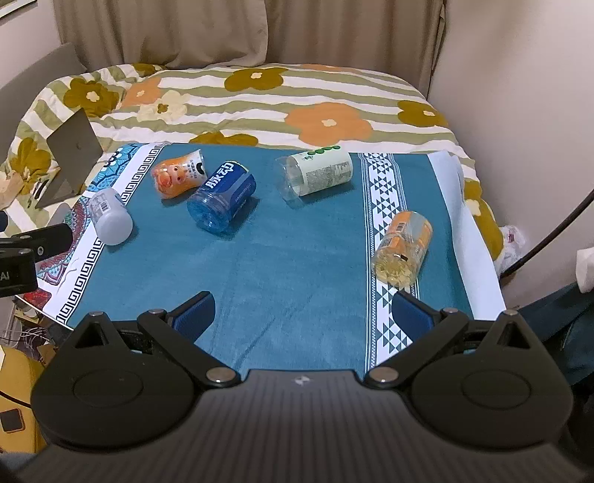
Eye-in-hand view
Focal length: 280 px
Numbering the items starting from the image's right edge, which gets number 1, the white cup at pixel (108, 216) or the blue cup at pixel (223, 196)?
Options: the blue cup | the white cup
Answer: the blue cup
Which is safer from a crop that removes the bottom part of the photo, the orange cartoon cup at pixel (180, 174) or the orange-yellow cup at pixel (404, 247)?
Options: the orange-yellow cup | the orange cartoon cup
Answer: the orange cartoon cup
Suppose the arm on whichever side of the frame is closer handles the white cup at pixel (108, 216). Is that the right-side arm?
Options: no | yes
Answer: no
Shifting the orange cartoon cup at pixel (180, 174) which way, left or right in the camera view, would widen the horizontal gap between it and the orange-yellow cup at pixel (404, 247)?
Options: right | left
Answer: left
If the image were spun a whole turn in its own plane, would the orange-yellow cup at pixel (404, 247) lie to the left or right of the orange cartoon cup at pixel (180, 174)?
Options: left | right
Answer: right
